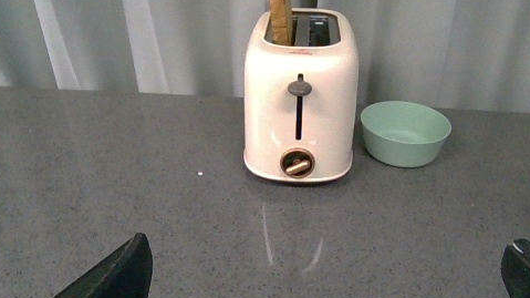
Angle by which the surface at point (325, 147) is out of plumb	0°
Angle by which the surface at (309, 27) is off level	2°
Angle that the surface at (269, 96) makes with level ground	89°
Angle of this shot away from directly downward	60°
